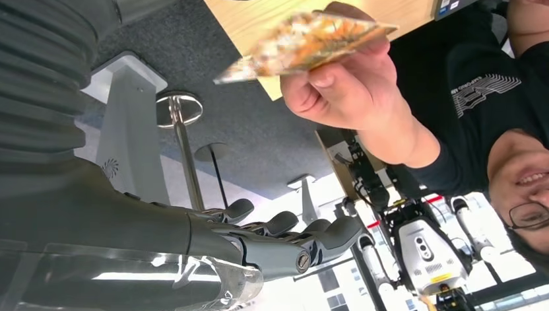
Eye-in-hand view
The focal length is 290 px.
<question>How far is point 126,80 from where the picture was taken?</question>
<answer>Around 1.327 m.</answer>
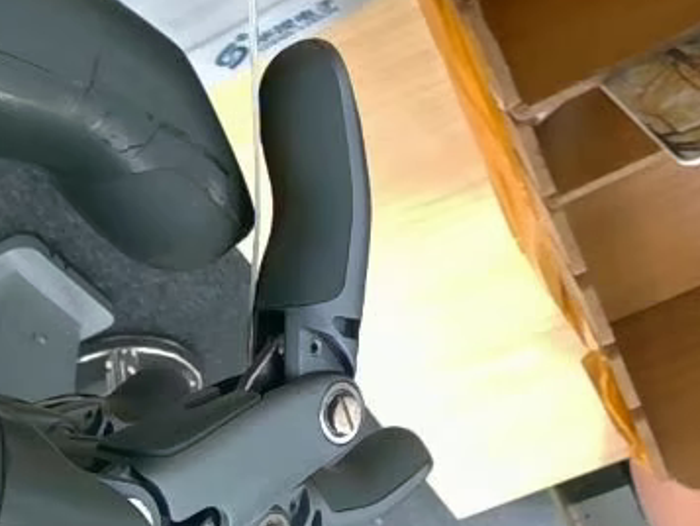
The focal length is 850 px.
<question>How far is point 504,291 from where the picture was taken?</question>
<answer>Around 0.421 m.</answer>
